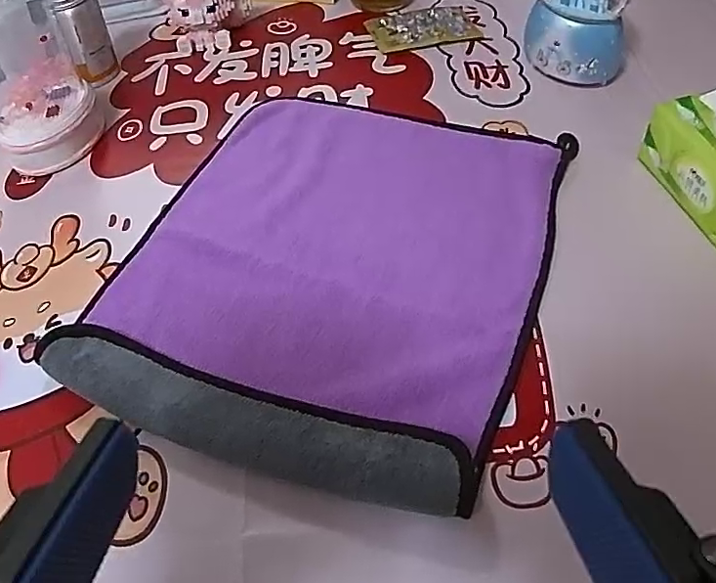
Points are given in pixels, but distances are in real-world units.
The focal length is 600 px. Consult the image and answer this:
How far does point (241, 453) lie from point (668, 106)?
16.09 inches

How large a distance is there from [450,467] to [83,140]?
0.427m

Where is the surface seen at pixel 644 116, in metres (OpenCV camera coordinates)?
(0.276, -0.164, 0.510)

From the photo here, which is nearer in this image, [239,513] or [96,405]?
[239,513]

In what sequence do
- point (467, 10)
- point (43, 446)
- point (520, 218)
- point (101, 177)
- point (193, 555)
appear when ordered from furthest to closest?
point (467, 10) > point (101, 177) > point (520, 218) > point (43, 446) > point (193, 555)

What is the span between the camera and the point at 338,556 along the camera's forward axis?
1.018 feet

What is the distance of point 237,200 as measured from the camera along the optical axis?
0.459 meters

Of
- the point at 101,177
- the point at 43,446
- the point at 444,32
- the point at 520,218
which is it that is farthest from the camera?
the point at 444,32

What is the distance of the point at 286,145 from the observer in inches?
19.44

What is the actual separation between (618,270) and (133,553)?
37.8cm

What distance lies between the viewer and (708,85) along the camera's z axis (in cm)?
54.1

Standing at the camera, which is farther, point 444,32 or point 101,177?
point 444,32

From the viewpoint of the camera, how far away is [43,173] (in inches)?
19.53

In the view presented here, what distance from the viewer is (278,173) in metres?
0.473

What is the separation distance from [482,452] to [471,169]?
23.1cm

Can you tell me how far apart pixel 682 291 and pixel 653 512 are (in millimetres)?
364

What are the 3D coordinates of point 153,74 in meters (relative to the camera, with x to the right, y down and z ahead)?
(-0.217, -0.228, 0.579)

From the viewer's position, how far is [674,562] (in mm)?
77

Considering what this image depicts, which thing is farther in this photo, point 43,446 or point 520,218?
point 520,218

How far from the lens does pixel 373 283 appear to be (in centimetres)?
41.0

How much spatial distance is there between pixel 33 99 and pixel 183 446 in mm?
344

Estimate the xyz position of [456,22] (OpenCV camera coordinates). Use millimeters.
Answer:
(109, -289, 595)

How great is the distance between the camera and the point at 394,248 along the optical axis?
1.394 ft
